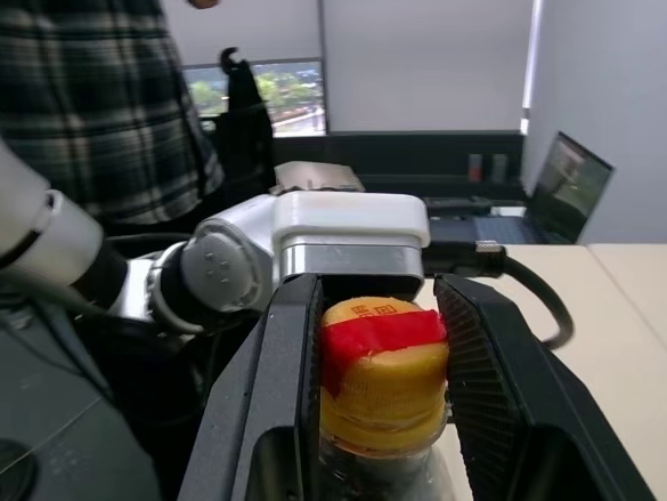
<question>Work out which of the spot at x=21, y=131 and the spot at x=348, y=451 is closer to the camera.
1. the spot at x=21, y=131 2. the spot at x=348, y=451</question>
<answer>2. the spot at x=348, y=451</answer>
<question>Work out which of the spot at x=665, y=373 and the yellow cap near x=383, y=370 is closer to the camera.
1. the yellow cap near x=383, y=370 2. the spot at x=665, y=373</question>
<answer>1. the yellow cap near x=383, y=370</answer>
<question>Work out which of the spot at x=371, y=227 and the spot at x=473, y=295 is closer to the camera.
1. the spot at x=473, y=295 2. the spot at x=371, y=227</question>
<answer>1. the spot at x=473, y=295</answer>
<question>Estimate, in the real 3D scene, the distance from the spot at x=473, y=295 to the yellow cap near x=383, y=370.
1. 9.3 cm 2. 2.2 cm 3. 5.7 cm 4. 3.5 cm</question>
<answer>2. 2.2 cm</answer>
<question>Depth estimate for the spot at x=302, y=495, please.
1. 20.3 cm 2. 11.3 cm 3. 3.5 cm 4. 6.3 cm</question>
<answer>4. 6.3 cm</answer>
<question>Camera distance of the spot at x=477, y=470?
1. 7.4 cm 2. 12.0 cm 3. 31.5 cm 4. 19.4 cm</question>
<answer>1. 7.4 cm</answer>
